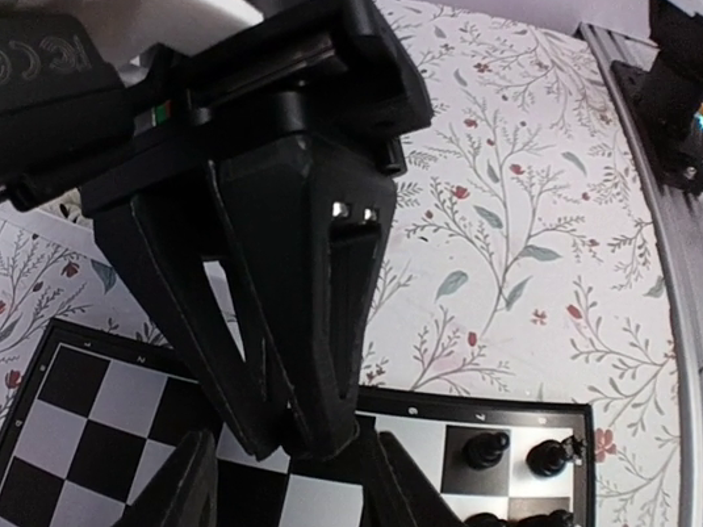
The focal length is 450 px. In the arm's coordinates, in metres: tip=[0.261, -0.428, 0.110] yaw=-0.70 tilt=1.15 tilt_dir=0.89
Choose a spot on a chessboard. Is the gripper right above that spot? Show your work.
Chessboard: pixel (105, 404)
Spot straight below the gripper: (297, 491)
Error right in the picture: about -0.089 m
Error up in the picture: about 0.035 m
Picture right, in the arm's axes = (cos(yaw), sin(yaw)) = (cos(-0.70), sin(-0.70)) = (0.765, -0.644)
Picture up, in the arm's axes = (-sin(yaw), cos(yaw)) = (0.644, 0.765)
Move = error right * picture right + error up * picture up = -0.089 * (0.765, -0.644) + 0.035 * (0.644, 0.765) = (-0.046, 0.084) m
Target = tip + move = (0.261, -0.428) + (-0.046, 0.084) = (0.215, -0.344) m
Length of the move = sqrt((-0.046)^2 + 0.084^2) = 0.096 m
Lined up (within 0.02 m)? 0.096 >= 0.02, so no
